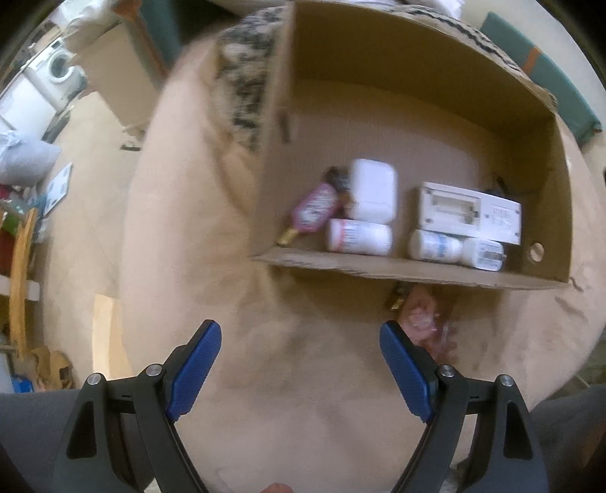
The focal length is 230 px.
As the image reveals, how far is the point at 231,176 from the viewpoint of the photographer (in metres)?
0.208

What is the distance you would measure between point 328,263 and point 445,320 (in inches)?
6.05

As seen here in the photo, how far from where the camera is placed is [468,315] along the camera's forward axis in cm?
18.3

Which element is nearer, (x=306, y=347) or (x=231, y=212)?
(x=306, y=347)

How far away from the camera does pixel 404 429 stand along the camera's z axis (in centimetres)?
15.7

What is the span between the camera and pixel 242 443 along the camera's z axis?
15.2 cm

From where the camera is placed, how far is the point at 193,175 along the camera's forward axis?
20.8cm

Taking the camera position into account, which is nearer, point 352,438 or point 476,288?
point 352,438

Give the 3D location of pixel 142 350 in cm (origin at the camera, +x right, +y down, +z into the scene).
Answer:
(-14.7, 8.5, 16.9)

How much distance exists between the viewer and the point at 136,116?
59.8 centimetres

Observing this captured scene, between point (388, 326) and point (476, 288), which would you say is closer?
point (388, 326)

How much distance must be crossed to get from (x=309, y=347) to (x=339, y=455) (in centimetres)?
11.1

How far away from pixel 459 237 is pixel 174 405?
23.7cm

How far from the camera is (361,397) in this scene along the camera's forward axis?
0.166 metres

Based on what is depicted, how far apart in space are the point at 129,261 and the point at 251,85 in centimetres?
21.7

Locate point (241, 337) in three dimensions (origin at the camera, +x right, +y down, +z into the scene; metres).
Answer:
(-0.047, 0.063, 0.175)

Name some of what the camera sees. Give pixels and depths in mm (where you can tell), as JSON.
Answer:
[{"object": "open cardboard box", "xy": [424, 267]}, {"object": "pink tube", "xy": [312, 209], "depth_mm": 186}, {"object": "white case", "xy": [373, 195], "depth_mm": 180}]

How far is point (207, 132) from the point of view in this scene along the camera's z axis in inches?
8.69
